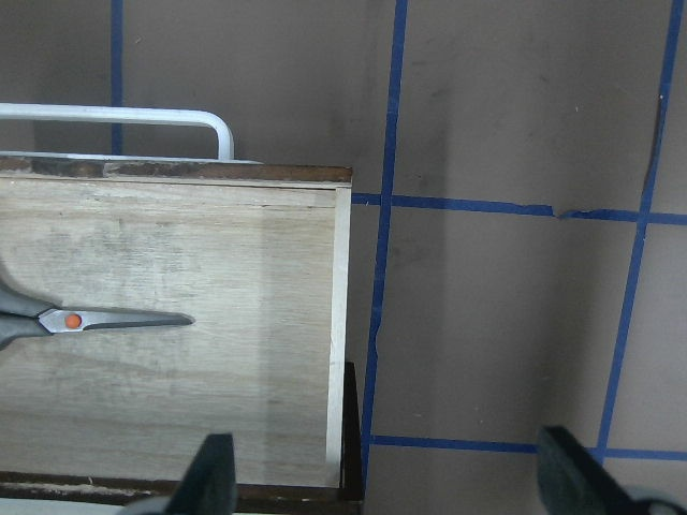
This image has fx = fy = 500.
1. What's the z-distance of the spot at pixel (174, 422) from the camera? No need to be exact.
It's roughly 0.36 meters from the lens.
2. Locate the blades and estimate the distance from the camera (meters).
(98, 318), 0.35 meters
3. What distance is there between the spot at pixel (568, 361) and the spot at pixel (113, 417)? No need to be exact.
0.40 meters or so.
